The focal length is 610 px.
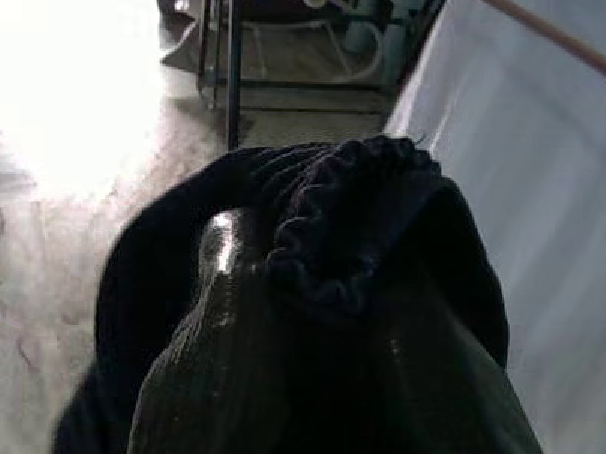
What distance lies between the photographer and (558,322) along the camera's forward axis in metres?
0.516

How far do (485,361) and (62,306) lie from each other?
963 mm

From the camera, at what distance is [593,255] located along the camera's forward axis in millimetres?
483

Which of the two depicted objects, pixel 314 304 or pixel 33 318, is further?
pixel 33 318

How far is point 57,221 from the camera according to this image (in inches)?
42.18

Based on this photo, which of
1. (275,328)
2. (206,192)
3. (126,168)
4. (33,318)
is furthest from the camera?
(126,168)

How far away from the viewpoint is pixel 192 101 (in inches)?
57.24

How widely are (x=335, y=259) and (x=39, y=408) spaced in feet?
2.808

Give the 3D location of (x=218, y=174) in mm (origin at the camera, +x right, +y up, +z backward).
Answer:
(-15, 9, -107)

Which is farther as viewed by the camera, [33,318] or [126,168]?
[126,168]

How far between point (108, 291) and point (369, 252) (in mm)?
66

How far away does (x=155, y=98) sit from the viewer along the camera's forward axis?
1.432 m

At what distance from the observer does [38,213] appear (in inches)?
42.35

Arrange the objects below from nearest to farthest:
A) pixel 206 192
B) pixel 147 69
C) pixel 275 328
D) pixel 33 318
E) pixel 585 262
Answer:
pixel 275 328 < pixel 206 192 < pixel 585 262 < pixel 33 318 < pixel 147 69

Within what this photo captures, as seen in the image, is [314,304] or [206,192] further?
[206,192]

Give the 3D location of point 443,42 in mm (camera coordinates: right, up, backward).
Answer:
(116, 153, -511)

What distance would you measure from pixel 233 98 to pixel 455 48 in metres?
0.428

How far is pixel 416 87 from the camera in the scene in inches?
21.29

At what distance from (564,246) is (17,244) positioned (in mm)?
862

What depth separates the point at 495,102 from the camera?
19.10 inches

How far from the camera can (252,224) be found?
0.270 ft

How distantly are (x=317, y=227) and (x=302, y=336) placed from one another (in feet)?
0.040

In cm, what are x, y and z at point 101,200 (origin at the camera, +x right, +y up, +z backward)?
(-38.0, 5.1, -113.3)
